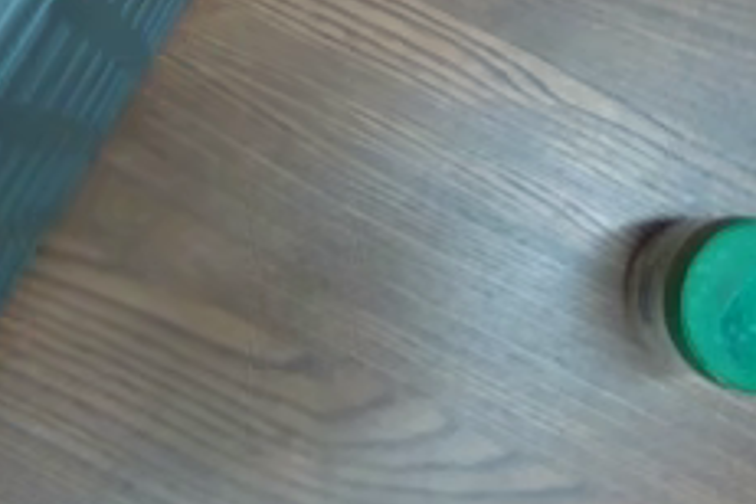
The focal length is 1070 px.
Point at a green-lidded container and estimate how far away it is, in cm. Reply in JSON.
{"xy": [734, 279], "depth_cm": 39.5}
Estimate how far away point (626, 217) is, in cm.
48.0
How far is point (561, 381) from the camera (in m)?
0.470
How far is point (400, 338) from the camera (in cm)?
46.7
